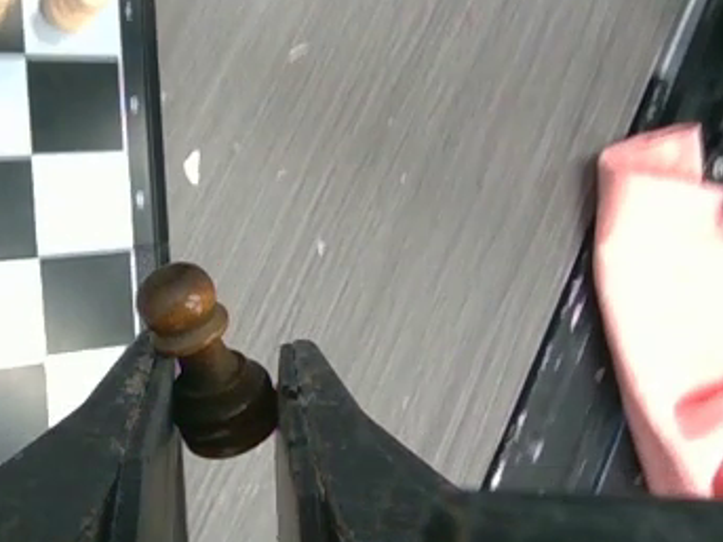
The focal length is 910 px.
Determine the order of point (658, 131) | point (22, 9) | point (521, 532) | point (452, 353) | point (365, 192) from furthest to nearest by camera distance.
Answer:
point (658, 131) → point (452, 353) → point (365, 192) → point (22, 9) → point (521, 532)

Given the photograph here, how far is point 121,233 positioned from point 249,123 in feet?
0.239

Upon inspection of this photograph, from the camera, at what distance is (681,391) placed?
18.53 inches

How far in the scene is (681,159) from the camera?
0.468 metres

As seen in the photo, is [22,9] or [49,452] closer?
[49,452]

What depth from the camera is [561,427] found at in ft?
1.462

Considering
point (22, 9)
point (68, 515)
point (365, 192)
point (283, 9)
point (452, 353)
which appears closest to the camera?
point (68, 515)

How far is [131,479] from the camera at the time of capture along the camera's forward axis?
82mm

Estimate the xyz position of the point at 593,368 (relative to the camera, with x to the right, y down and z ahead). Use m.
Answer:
(0.109, 0.046, 0.456)

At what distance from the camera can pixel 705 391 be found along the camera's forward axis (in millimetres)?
483

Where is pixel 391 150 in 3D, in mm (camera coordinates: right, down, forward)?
(11, -50, 380)

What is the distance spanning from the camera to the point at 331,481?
84 millimetres

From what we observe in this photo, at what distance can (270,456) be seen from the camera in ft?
1.152

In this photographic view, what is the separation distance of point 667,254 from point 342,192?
0.183m

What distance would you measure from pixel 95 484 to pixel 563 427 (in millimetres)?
388

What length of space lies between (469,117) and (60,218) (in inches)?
7.69

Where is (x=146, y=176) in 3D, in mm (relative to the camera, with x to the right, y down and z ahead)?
(-73, -32, 300)

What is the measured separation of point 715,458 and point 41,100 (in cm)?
35.4

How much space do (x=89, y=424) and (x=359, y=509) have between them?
3.5 centimetres

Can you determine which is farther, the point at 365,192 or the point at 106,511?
the point at 365,192

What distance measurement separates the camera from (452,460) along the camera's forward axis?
0.406 meters

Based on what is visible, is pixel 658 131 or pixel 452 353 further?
pixel 658 131

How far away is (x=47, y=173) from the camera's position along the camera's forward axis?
0.279 meters
